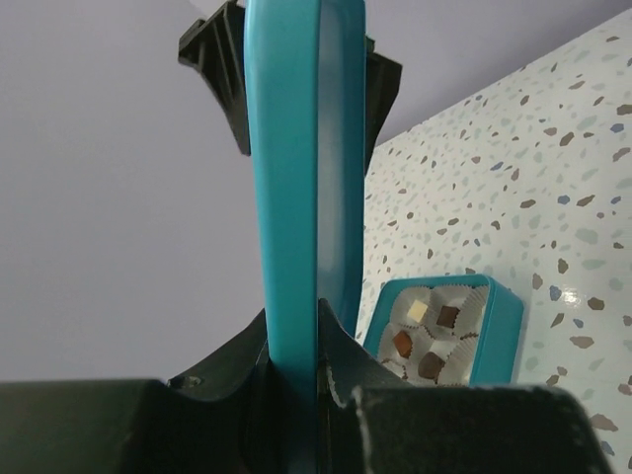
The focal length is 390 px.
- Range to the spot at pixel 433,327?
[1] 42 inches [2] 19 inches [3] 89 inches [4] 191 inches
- 2
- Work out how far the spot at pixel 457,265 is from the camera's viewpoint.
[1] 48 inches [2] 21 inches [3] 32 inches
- 2
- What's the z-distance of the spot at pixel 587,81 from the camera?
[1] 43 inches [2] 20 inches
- 2
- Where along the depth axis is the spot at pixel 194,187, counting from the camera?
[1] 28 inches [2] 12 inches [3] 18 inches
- 1
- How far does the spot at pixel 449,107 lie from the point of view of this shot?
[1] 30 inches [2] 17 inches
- 1
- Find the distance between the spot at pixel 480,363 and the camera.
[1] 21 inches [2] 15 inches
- 2
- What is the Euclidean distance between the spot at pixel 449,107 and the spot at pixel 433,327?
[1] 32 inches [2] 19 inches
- 2
